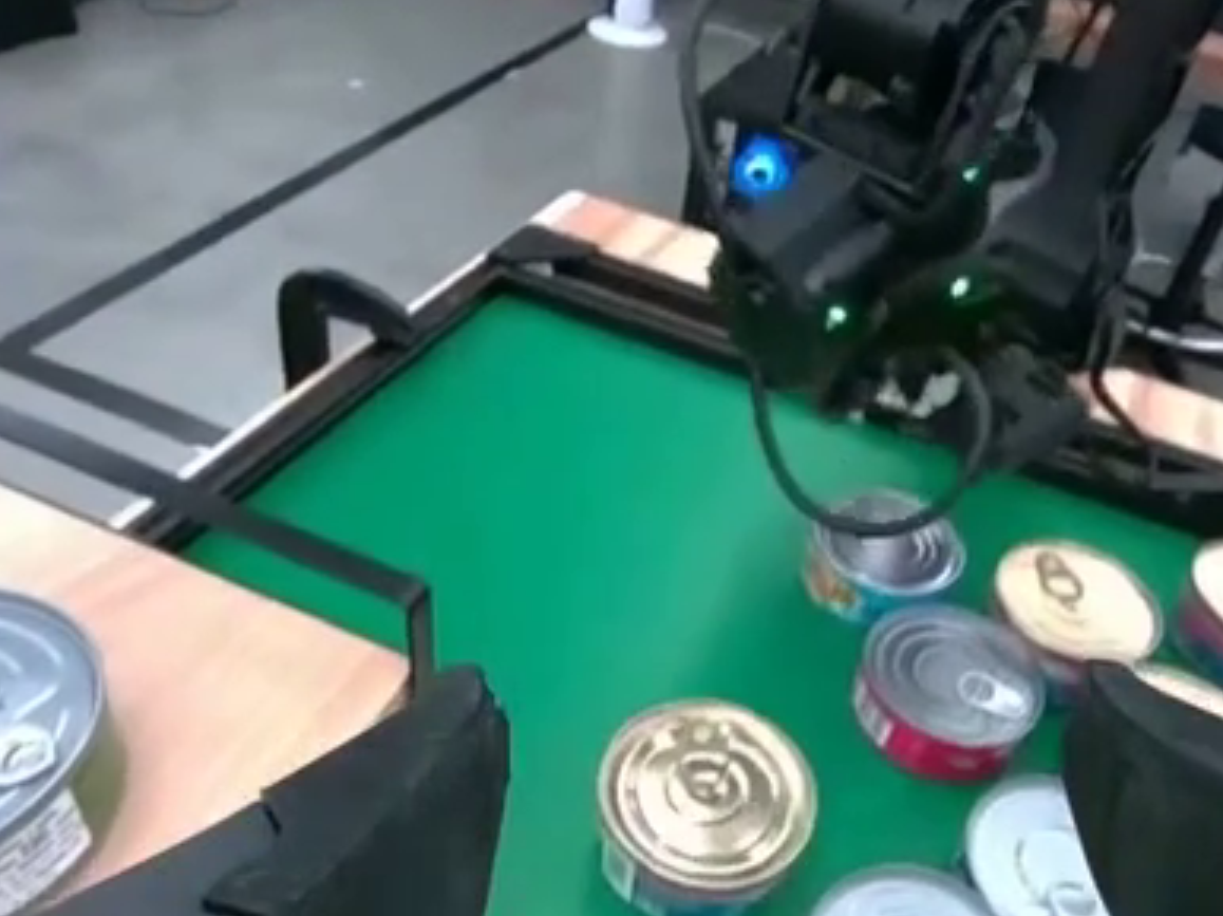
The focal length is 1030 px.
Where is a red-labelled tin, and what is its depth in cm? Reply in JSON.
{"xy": [948, 679], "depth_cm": 48.5}
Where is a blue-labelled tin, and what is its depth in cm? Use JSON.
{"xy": [872, 575], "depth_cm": 53.9}
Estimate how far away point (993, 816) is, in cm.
43.1
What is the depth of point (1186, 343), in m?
2.458
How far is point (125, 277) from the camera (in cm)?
222.1
